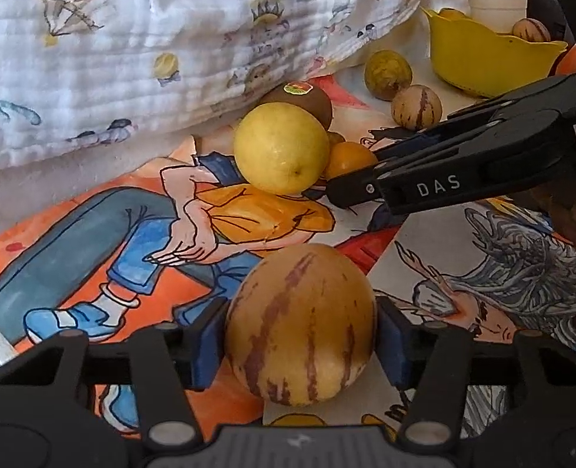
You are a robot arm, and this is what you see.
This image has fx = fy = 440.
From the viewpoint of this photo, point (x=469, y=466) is 54 mm away.
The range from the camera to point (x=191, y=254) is 201 mm.
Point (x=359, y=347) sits 123 mm from the camera.
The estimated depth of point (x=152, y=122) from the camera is 215 mm.
